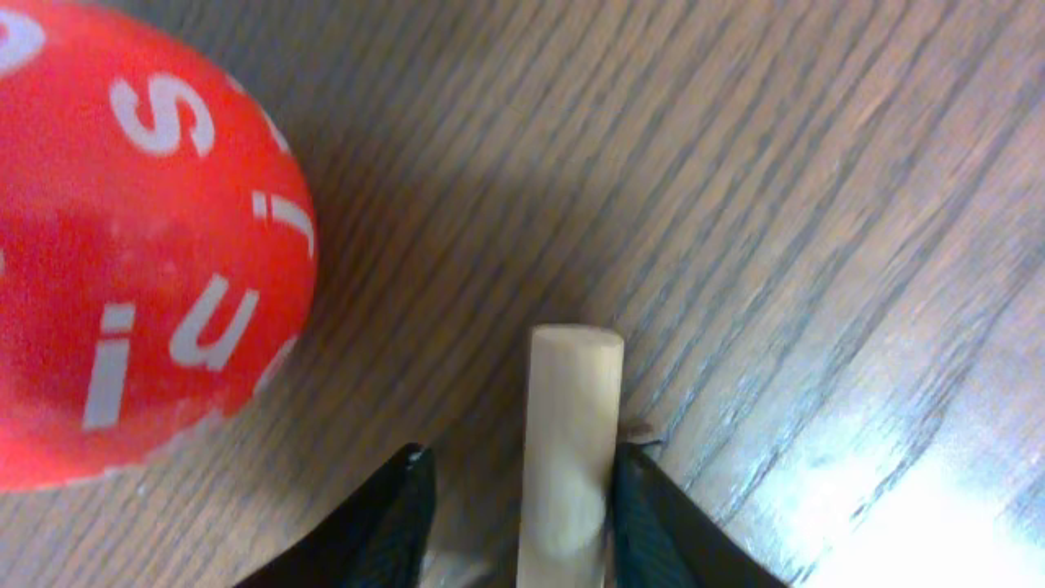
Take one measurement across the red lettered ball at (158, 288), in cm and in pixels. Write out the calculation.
Actual span ≈ 5.2 cm
Edge pixels: (158, 33), (158, 449)
Span in the image = 449 − 33 = 416 px
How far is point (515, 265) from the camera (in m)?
0.098
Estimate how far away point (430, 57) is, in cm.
9.8
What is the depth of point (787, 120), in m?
0.088
